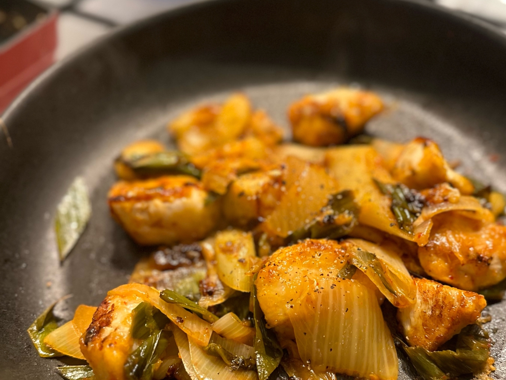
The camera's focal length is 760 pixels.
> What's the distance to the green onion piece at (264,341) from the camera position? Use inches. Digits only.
11.9
